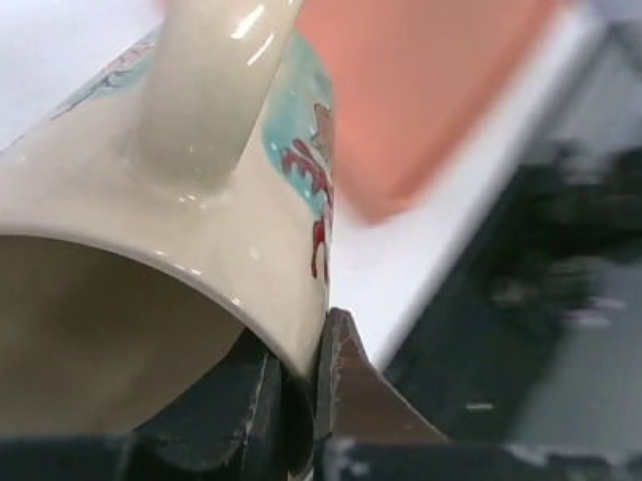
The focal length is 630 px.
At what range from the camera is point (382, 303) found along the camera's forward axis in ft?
1.530

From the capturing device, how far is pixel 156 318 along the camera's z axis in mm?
168

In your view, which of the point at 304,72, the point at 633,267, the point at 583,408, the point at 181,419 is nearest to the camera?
the point at 181,419

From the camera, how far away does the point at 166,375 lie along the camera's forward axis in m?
0.162

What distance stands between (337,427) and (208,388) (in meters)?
0.025

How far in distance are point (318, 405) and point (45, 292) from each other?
0.095 metres

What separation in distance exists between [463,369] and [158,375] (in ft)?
1.245

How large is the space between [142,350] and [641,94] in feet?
2.312

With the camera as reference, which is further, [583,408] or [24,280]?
[583,408]

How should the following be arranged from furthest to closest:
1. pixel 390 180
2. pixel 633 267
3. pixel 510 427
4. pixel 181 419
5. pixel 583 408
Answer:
pixel 633 267 > pixel 583 408 > pixel 510 427 > pixel 390 180 > pixel 181 419

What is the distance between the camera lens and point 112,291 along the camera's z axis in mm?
166

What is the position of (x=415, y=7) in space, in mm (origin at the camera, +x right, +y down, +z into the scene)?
(76, -188, 504)

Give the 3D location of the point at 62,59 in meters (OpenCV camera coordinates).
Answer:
(-0.150, -0.105, 0.364)

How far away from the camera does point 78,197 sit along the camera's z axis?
0.319ft

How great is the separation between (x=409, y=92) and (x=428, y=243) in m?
0.119

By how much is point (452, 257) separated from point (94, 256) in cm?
38.5

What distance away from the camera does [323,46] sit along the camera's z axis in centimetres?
44.8

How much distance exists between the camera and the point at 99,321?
0.531 ft

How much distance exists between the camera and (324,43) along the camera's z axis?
448 mm

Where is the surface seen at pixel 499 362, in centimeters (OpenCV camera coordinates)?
(15.1, 10.3, 52.4)

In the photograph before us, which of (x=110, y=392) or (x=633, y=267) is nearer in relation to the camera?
(x=110, y=392)

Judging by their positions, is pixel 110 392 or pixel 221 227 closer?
pixel 221 227

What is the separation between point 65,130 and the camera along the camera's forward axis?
0.372 feet
